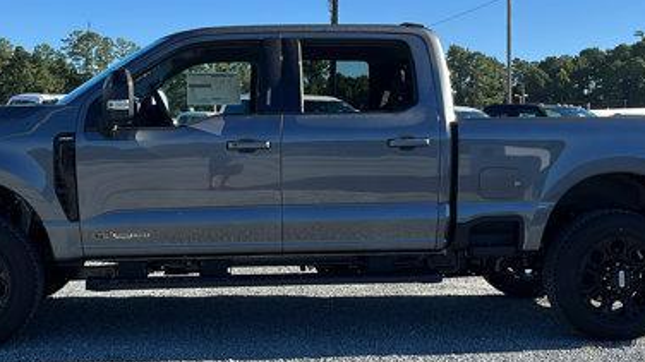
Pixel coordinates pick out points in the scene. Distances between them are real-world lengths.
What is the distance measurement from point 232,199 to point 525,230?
6.18 ft

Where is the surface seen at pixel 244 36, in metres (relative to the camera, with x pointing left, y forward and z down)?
(0.51, 5.62, -0.93)

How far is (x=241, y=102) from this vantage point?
18.3 ft

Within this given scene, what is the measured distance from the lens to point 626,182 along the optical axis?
593 cm

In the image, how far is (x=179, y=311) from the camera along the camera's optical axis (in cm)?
655

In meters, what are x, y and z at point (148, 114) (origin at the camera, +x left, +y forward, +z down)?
(1.13, 5.61, -0.43)

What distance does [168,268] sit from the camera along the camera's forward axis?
5.45 m

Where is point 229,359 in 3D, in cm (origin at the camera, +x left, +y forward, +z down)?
(55, 510, 104)

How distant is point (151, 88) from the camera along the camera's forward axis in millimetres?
5591

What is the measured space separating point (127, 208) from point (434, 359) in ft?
6.75

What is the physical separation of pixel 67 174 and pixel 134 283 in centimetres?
79

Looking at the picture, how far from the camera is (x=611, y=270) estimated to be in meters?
5.65

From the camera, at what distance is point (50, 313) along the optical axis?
6.51 m

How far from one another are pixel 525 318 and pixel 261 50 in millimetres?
2726

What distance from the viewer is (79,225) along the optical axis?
5300mm

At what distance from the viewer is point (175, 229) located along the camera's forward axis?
5.33 metres

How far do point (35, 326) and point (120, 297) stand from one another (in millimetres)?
1184

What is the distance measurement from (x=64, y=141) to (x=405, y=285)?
3.59m
